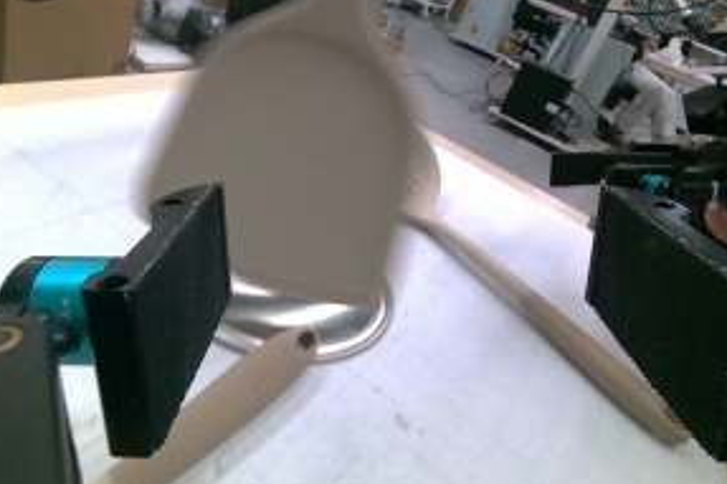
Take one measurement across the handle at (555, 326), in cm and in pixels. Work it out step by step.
True size ≈ 21.5 cm
Endpoints: (434, 218), (685, 442)
Size in pixels = sqrt((685 - 434)^2 + (442 - 218)^2) = 336 px
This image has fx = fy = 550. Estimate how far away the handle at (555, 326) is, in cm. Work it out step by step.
Depth = focal length * true size / size in pixels = 550 * 21.5 / 336 = 35.2 cm
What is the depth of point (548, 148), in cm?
290.7
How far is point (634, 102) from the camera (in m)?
3.195
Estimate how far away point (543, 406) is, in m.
0.308
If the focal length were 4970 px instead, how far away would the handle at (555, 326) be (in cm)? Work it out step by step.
Depth = focal length * true size / size in pixels = 4970 * 21.5 / 336 = 318.0 cm
